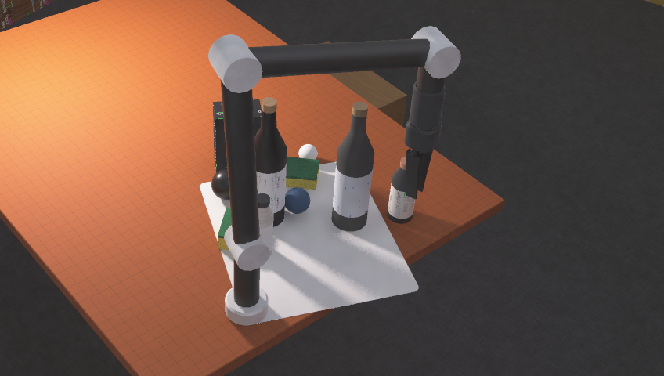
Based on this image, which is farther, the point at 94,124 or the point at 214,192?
the point at 94,124

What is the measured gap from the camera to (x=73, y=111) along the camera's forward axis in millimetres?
2285

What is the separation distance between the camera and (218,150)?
82.35 inches

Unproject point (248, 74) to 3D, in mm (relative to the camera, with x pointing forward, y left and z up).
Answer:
(1440, 126, 172)

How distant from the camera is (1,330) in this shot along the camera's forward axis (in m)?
2.958

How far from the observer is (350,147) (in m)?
1.898

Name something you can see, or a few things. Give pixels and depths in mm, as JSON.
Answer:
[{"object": "bottle", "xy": [397, 197], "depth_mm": 2011}]

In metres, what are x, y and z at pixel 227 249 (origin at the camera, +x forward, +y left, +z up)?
(1.958, 0.215, -0.126)

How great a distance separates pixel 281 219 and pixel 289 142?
0.921 ft

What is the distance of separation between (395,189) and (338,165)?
0.145 metres

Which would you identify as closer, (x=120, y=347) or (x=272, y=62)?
(x=272, y=62)

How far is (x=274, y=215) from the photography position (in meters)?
2.001

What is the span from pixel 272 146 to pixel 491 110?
2.274 meters

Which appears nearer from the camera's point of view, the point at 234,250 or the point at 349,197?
the point at 234,250

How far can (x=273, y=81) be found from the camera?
95.81 inches

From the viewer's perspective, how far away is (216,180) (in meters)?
2.040

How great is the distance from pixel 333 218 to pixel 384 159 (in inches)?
10.22

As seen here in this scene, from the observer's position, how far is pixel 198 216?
2033 millimetres
